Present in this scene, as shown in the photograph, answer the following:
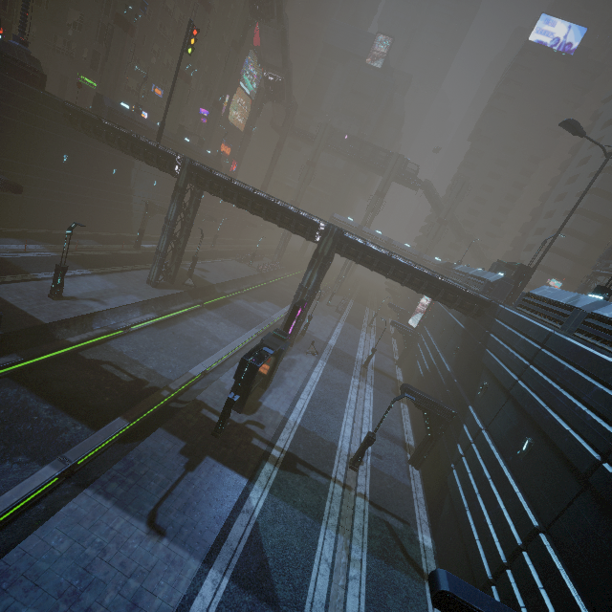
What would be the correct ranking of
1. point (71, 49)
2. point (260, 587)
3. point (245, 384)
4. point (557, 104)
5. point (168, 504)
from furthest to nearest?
1. point (557, 104)
2. point (71, 49)
3. point (245, 384)
4. point (168, 504)
5. point (260, 587)

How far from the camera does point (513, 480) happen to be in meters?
12.5

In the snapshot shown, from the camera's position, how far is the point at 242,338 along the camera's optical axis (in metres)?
28.0

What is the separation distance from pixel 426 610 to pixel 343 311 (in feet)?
134

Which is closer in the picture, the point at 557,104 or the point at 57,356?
the point at 57,356

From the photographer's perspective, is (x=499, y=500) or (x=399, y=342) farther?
(x=399, y=342)

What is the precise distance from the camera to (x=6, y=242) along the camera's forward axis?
2500cm

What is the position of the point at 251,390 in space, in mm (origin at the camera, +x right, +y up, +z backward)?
(-3223, -4961, -17938)

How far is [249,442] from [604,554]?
45.6 feet

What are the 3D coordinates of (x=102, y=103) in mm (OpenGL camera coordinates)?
(-20710, 20613, -31188)

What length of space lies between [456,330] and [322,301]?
27560 mm

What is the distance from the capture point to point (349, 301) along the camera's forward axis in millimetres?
60719

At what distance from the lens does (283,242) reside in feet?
200

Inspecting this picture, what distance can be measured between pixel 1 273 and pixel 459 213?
80826 mm

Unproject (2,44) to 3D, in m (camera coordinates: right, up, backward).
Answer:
(-22.18, 19.11, -22.36)

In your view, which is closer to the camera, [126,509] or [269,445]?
[126,509]

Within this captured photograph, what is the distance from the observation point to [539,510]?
10.9 metres

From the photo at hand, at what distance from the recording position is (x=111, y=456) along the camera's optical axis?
13.6 metres

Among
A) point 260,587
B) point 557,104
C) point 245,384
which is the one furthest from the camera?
point 557,104

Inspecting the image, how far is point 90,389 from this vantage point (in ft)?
54.6

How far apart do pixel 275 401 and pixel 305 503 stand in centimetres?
724

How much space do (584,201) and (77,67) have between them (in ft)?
226

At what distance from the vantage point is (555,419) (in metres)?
11.9
